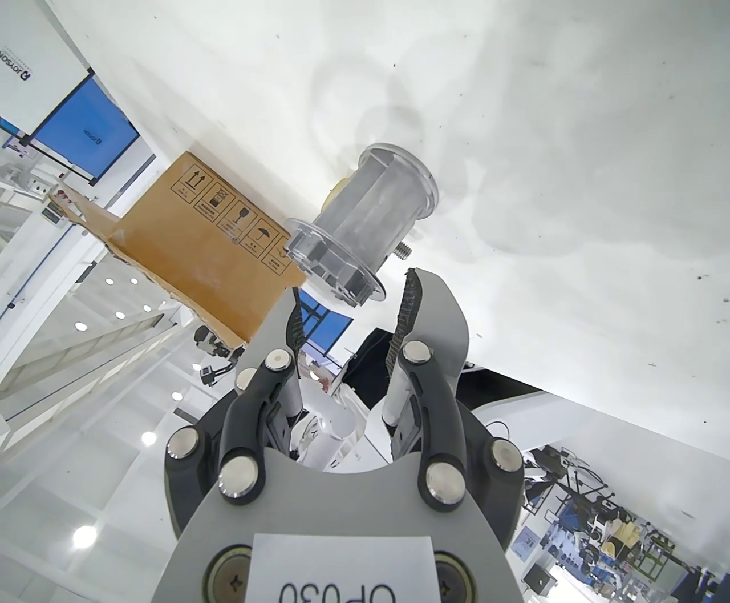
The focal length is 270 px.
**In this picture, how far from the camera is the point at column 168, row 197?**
about 35.3 centimetres

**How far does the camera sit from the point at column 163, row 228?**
about 35.1 centimetres

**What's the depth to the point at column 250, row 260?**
about 37.9 centimetres

